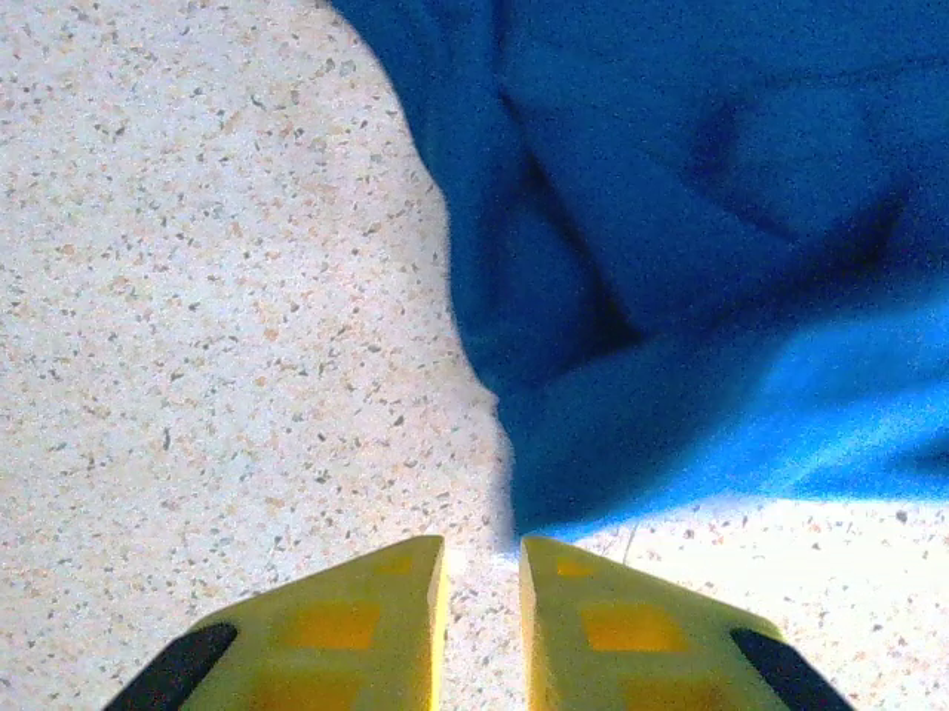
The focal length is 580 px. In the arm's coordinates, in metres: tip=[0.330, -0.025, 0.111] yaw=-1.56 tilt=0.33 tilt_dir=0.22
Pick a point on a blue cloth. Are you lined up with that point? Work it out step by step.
Blue cloth: pixel (697, 191)
Where the gripper would land: (505, 416)
Gap right in the image ≈ 0.058 m
Gap up in the image ≈ 0.070 m
Image right, in the arm's axes = (cos(yaw), sin(yaw)) = (cos(-1.56), sin(-1.56)) = (0.011, -1.000)
Image up, in the arm's axes = (-sin(yaw), cos(yaw)) = (1.000, 0.011)
Move = gap right × image right + gap up × image up = 0.058 × (0.011, -1.000) + 0.070 × (1.000, 0.011) = (0.071, -0.057) m
New position = tip + move = (0.330, -0.025) + (0.071, -0.057) = (0.401, -0.082) m
Distance to move = √(0.071² + (-0.057)²) = 0.091 m
Lined up (within 0.02 m)? 0.091 ≥ 0.02, so no
